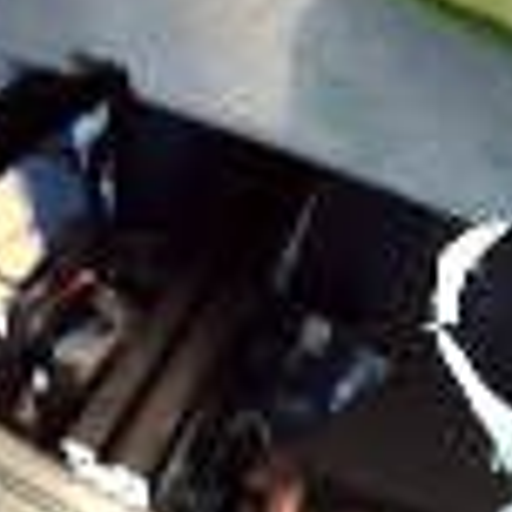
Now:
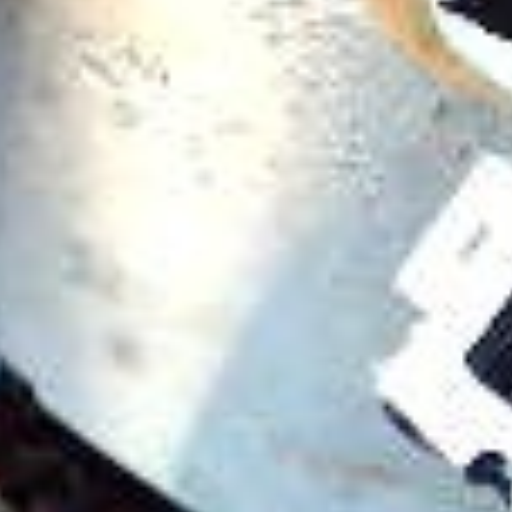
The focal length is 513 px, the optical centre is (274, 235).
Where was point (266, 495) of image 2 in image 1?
[435, 76]
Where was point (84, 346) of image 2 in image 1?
out of view
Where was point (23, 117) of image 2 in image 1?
out of view
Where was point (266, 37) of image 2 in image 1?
out of view
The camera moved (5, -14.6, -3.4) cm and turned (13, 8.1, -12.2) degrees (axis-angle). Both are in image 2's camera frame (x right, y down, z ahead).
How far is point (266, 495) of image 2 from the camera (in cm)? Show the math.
In image 1: (435, 76)
Lens distortion: too large to triangulate
Depth ~ 25.9 cm
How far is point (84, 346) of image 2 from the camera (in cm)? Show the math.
In image 1: out of view, so can't triangulate
Depth ~ 26.2 cm
